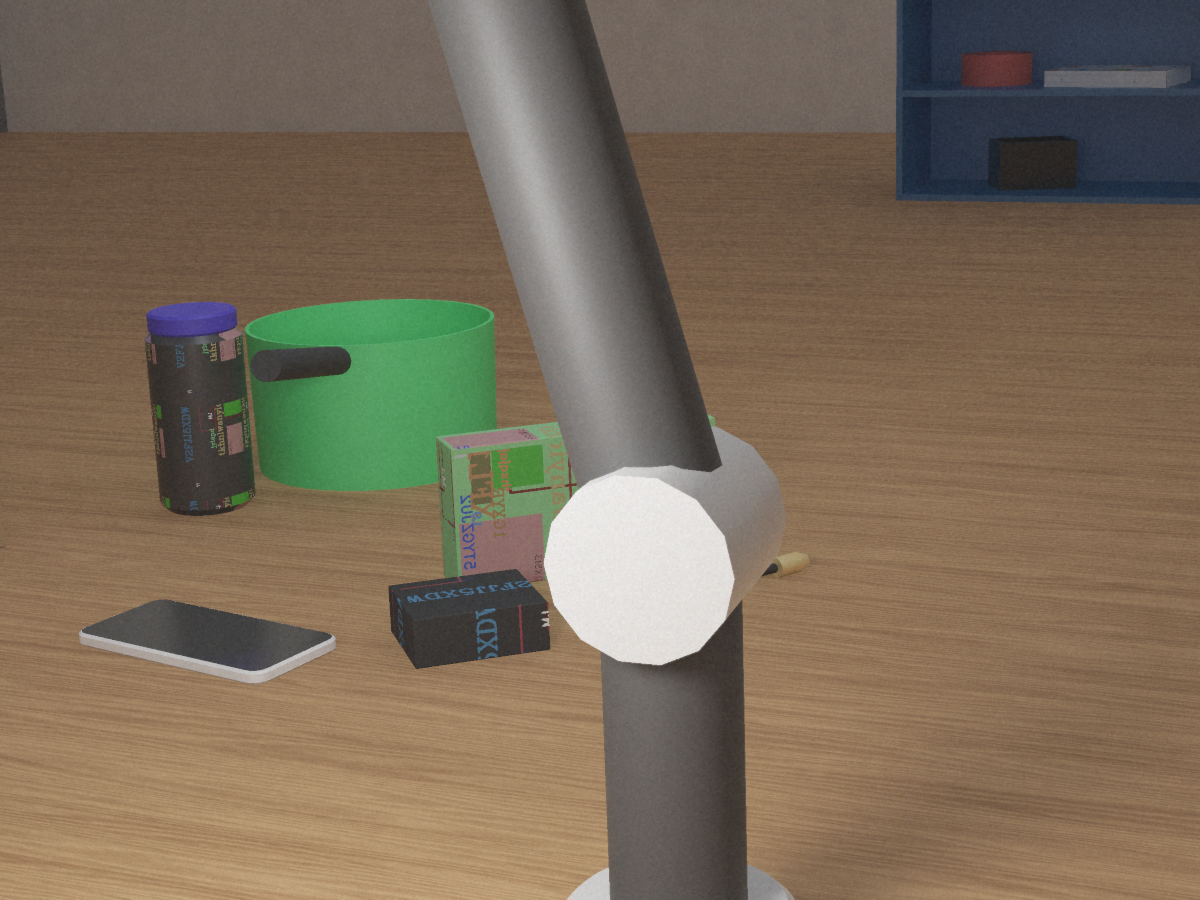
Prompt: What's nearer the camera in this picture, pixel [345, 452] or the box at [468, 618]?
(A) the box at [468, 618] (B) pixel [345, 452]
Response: A

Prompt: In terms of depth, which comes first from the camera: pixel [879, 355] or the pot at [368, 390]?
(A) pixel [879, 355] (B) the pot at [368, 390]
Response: B

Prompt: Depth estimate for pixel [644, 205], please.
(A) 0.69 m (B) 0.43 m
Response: A

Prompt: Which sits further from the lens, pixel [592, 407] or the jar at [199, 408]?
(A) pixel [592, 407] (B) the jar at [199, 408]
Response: B

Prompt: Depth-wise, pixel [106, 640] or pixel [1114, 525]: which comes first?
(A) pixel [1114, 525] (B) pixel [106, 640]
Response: B

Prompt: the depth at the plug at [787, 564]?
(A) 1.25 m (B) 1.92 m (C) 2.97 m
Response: A

